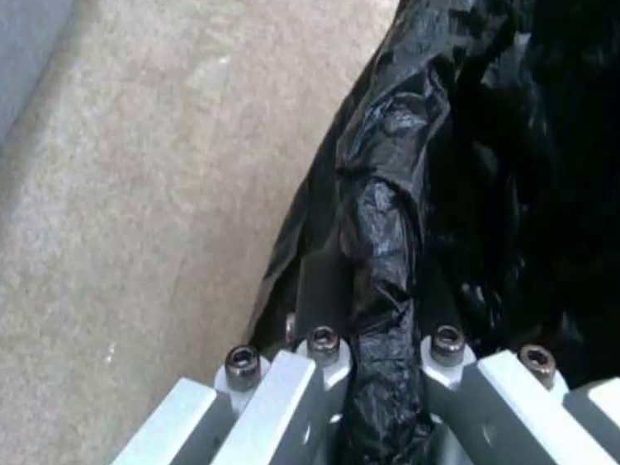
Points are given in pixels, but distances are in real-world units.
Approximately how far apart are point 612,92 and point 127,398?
0.359 m

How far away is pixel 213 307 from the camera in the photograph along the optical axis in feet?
1.228

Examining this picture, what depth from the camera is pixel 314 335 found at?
9.0 cm

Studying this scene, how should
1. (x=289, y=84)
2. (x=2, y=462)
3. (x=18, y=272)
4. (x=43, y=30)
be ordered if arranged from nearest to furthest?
(x=2, y=462)
(x=18, y=272)
(x=43, y=30)
(x=289, y=84)

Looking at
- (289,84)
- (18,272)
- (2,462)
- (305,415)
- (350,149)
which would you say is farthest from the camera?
(289,84)

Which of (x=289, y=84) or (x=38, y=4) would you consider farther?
(x=289, y=84)

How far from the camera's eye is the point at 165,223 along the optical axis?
390 millimetres

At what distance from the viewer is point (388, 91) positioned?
0.389 feet

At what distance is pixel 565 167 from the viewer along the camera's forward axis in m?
0.193

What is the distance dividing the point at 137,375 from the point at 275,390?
308 mm

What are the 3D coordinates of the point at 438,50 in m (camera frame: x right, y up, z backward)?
(0.041, 0.043, -0.127)

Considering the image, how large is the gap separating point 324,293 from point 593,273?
0.592ft

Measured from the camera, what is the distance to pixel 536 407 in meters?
0.069

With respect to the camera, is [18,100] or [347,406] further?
[18,100]

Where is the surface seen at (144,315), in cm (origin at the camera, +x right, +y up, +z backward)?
(-14.5, -5.4, -36.0)

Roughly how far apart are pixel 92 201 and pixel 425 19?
0.347 m

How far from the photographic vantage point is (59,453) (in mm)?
316

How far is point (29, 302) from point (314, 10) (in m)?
0.394

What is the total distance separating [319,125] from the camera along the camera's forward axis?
0.466 metres

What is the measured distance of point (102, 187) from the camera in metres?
0.388

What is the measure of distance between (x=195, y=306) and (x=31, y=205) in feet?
0.517

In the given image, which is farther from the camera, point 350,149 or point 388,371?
point 350,149

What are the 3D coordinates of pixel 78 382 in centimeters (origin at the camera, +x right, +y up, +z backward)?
(-18.7, -9.1, -33.4)
